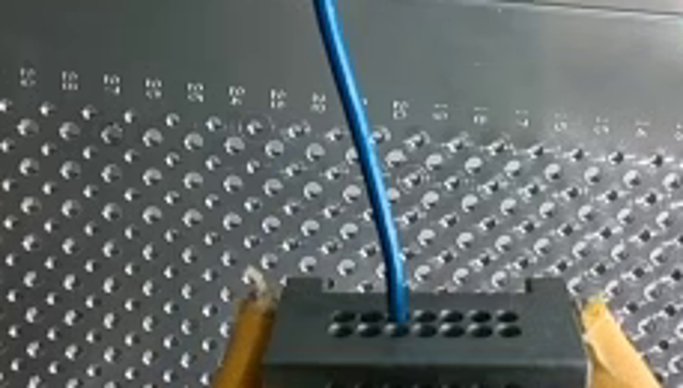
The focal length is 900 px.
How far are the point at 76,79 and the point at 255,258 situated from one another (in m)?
0.123

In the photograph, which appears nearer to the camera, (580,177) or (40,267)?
(580,177)

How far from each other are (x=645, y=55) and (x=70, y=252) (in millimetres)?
304

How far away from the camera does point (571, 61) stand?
0.426 meters

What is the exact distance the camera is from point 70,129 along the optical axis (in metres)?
0.453

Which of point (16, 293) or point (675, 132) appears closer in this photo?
point (675, 132)

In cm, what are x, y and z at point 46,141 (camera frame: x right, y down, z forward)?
(-14.5, -2.6, 45.5)

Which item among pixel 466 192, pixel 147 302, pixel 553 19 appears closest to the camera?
pixel 553 19

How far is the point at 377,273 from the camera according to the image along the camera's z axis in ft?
1.525

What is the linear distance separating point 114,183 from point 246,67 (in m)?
0.090

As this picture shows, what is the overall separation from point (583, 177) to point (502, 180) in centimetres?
4.0

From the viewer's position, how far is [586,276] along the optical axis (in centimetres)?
45.8

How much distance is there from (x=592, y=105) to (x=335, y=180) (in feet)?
0.433

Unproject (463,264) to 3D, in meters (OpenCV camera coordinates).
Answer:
(0.063, 0.036, 0.460)

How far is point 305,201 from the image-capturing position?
455 mm

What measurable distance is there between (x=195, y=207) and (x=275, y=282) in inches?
2.21

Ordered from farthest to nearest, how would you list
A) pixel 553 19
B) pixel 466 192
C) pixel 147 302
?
pixel 147 302 > pixel 466 192 > pixel 553 19

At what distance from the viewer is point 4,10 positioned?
43.7 centimetres

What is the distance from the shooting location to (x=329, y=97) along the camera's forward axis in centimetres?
43.9

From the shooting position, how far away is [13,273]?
1.565 feet

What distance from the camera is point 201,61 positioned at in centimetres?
43.8

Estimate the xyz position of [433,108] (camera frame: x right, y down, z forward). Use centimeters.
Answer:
(4.5, -4.2, 43.7)

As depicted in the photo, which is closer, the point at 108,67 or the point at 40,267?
the point at 108,67
